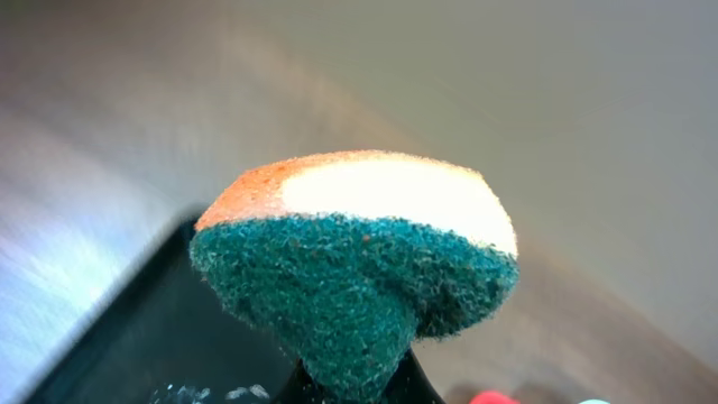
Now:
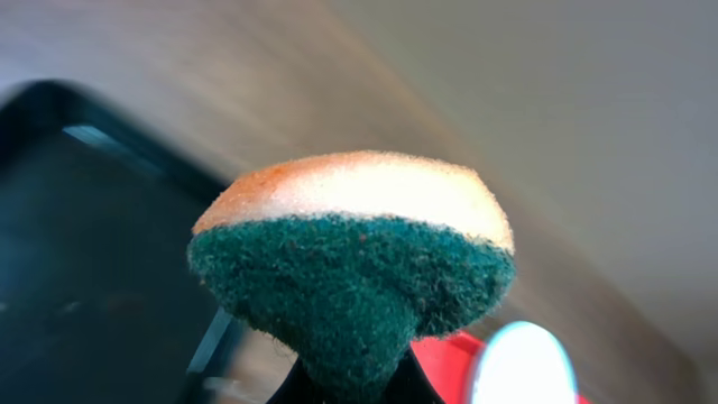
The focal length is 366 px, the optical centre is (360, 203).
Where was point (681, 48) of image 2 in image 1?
[698, 139]
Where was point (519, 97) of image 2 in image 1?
[557, 184]
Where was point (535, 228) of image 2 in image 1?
[596, 303]
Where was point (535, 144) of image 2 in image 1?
[580, 223]
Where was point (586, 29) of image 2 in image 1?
[605, 129]
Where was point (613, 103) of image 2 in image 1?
[647, 186]
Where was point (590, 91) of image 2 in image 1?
[622, 177]
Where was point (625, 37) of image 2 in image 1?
[642, 133]
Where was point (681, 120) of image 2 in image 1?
out of view
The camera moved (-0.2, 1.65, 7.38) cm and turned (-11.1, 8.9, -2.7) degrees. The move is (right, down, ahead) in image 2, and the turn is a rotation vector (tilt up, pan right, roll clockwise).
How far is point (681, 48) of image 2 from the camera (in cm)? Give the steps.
Match in image 1: (698, 139)
Lens distortion: small
With the camera's turn undone = (698, 139) rotated by (11.1, -8.9, 2.7) degrees = (621, 89)
Disparity in x = 621 − 681 = -60 px
Pixels from centre = 621 − 360 = 261 px
Depth = (focal length × move right − pixels from centre × move ahead) / disparity = (366 × (-0.2) − 261 × 7.38) / (-60) = (-73.2 − 1926.18) / (-60) = -1999.38 / (-60) = 33.3 cm
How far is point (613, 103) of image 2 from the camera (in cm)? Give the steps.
Match in image 1: (647, 186)
Lens distortion: small
With the camera's turn undone = (647, 186) rotated by (11.1, -8.9, 2.7) degrees = (572, 130)
Disparity in x = 572 − 613 = -41 px
Pixels from centre = 572 − 360 = 212 px
Depth = (focal length × move right − pixels from centre × move ahead) / disparity = (366 × (-0.2) − 212 × 7.38) / (-41) = (-73.2 − 1564.56) / (-41) = -1637.76 / (-41) = 39.9 cm
